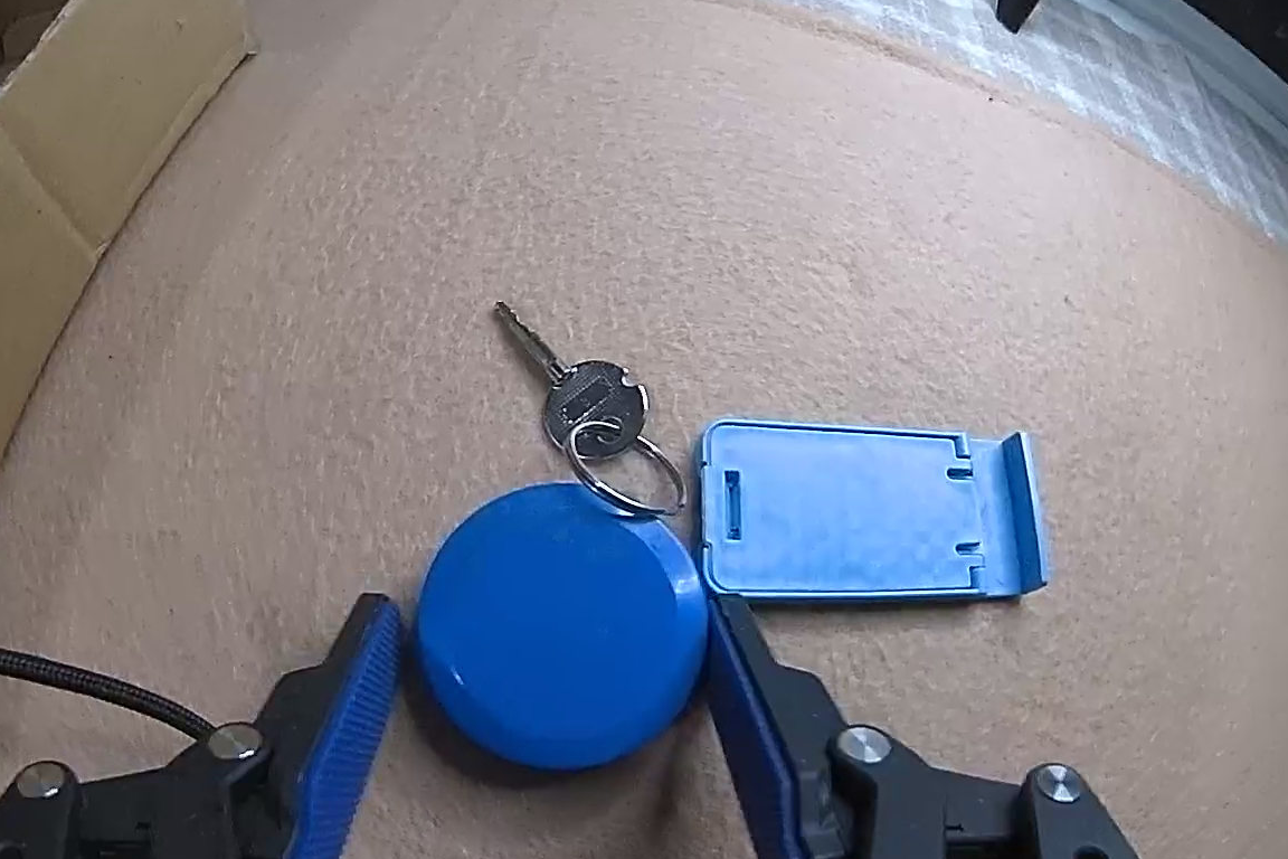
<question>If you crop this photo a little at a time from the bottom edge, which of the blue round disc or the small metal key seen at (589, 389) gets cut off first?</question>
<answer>the blue round disc</answer>
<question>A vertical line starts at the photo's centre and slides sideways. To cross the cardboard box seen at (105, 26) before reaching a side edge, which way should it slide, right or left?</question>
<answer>left</answer>
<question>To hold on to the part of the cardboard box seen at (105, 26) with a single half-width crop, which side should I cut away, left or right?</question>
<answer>right</answer>
